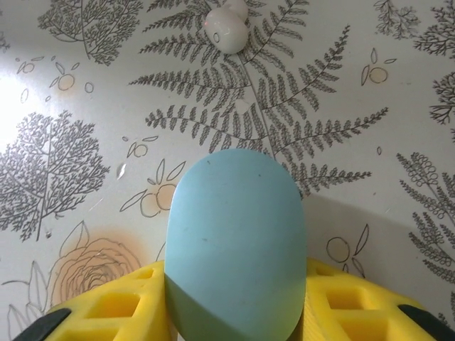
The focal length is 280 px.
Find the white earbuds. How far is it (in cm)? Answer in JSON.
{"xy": [226, 27], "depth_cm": 11.8}
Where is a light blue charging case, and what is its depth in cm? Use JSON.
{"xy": [234, 234], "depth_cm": 7.4}
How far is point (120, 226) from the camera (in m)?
0.111
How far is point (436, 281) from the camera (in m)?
0.090
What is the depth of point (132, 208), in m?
0.112
